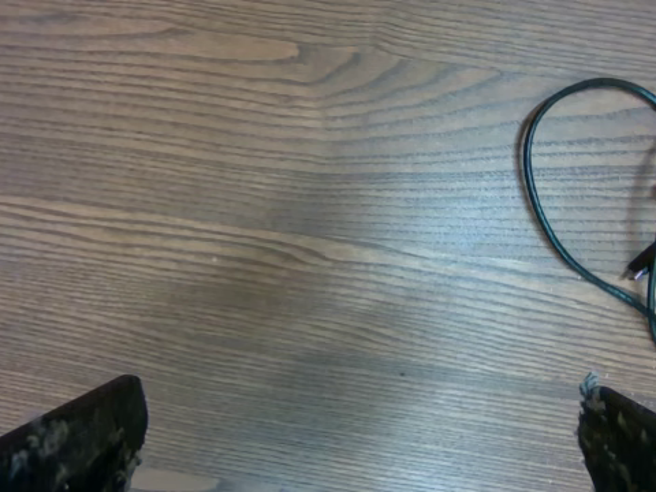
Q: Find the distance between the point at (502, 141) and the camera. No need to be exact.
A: 0.27 m.
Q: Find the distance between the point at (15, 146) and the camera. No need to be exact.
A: 0.31 m.
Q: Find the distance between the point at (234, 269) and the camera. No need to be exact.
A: 0.29 m.
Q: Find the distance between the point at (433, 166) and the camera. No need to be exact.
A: 0.28 m.
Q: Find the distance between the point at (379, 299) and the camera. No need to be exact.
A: 0.28 m.
